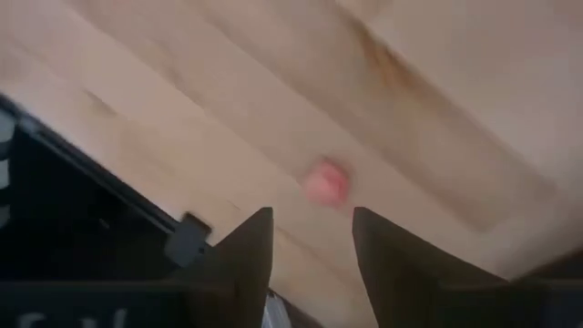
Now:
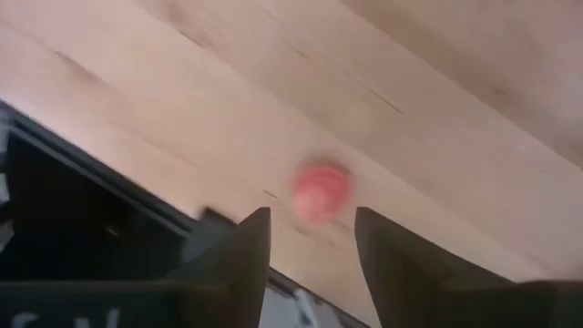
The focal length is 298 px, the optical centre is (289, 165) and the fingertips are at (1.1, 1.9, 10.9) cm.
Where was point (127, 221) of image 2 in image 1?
[118, 216]
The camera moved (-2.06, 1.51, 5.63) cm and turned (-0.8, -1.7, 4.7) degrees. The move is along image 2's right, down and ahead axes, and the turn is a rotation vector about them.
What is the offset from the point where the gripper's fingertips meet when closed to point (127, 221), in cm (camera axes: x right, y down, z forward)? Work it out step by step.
Match in image 1: (118, 216)
Lens distortion: small, but the parallax is too slight for a reliable depth
Depth by eye ≈ 21.4 cm
Right of the camera = (x - centre x) · depth / focal length = (127 - 289) · 21.4 / 298 = -11.6 cm
Down from the camera = (y - centre y) · depth / focal length = (221 - 165) · 21.4 / 298 = 4.0 cm
From the fingertips = (right, down, depth) - fingertips = (-11.6, 4.0, 21.4) - (1.1, 1.9, 10.9) = (-12.7, 2.1, 10.5) cm
Between the fingers? no
